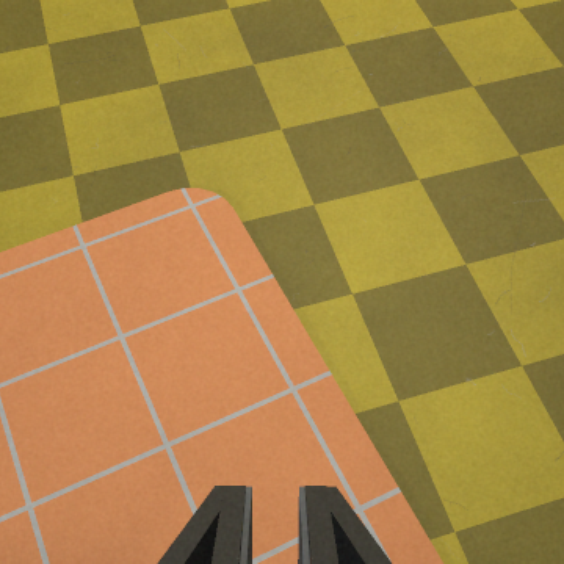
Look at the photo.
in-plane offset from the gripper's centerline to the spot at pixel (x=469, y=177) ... Right by 2.1 inches and up by 1.2 inches
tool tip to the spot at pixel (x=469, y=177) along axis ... 5.2 inches
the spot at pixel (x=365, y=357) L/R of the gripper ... Right
